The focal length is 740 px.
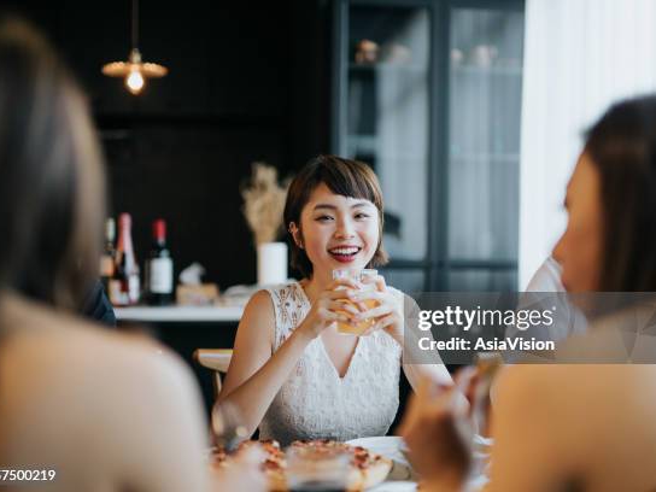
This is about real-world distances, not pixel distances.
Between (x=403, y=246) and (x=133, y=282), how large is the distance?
1.12 m

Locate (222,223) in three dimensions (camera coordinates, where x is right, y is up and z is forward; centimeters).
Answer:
(-52, 11, 364)

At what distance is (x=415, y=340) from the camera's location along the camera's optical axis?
62.1 inches

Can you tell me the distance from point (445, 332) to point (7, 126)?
2328 millimetres

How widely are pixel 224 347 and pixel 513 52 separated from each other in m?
1.78

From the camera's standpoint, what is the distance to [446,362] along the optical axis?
8.12 feet

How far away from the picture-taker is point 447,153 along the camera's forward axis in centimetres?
316

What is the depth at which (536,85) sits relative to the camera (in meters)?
3.02

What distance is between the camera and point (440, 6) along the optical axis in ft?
10.3

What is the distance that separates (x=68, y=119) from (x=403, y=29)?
8.97ft

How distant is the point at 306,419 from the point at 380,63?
2058 millimetres

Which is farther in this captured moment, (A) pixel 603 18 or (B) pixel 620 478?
(A) pixel 603 18

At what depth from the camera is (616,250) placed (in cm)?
79

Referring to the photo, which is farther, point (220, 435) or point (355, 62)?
point (355, 62)

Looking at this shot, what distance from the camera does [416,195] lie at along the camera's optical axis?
125 inches

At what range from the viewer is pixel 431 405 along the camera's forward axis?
28.0 inches

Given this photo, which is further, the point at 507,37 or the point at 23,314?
the point at 507,37

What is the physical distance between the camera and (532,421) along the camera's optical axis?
0.71m

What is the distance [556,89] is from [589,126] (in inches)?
87.5

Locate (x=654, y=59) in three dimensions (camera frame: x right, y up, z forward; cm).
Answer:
(99, 56, 224)

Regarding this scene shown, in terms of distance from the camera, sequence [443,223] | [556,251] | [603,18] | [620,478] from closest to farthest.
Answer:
[620,478]
[556,251]
[603,18]
[443,223]

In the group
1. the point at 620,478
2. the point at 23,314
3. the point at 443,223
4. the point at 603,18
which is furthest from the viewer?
the point at 443,223

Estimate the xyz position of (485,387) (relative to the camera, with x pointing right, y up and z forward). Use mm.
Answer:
(153, -138, 721)
